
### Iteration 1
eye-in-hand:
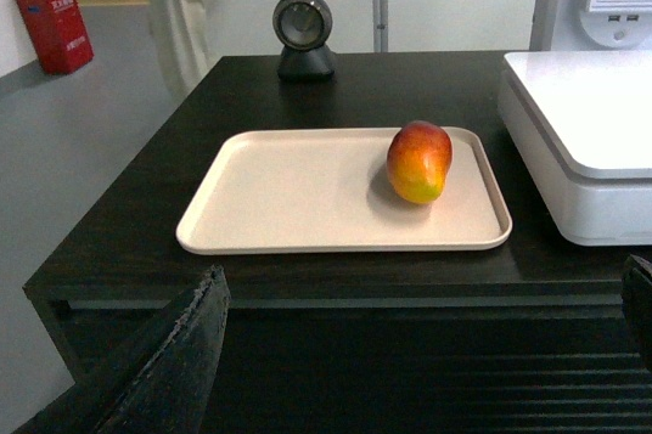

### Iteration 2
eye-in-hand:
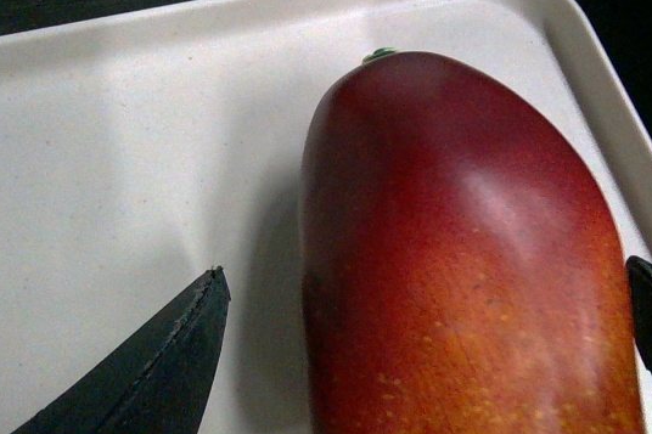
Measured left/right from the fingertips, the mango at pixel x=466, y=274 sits 0.4 cm to the right.
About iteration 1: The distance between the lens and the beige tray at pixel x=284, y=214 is 47.3 cm.
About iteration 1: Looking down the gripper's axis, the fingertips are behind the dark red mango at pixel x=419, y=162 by 31.6 cm.
